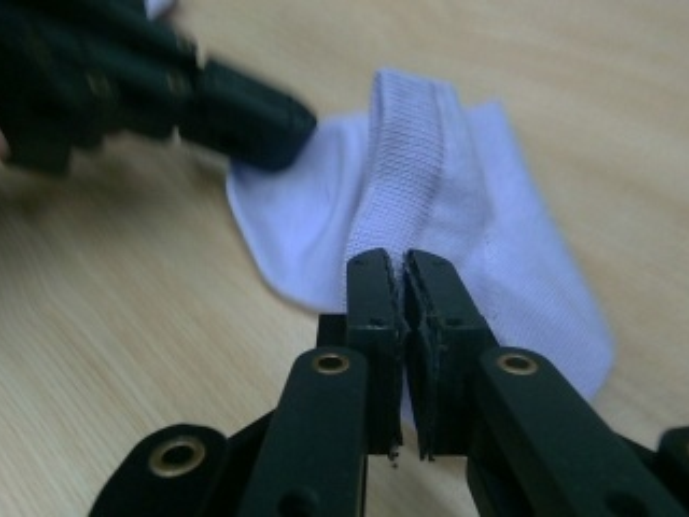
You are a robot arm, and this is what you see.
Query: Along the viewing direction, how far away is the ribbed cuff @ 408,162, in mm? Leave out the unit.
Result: 108
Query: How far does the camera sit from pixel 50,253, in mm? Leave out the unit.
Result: 164
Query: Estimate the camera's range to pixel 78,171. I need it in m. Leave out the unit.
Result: 0.184
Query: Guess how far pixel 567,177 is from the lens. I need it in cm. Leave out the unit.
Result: 15.3
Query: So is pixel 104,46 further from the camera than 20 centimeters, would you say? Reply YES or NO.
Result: NO
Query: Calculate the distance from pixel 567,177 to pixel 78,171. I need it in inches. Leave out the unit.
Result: 7.1
